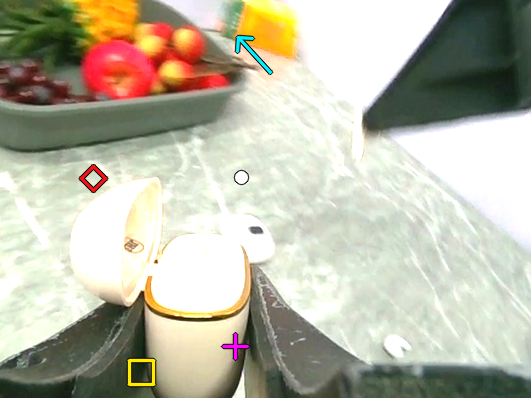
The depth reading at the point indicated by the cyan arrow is 86.6 cm.
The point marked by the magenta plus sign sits 10.3 cm from the camera.
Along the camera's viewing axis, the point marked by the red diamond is 46.0 cm out.
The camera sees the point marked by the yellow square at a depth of 10.0 cm.
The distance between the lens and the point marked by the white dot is 56.0 cm.
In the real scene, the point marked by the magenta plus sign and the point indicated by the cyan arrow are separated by 82.9 cm, point to point.
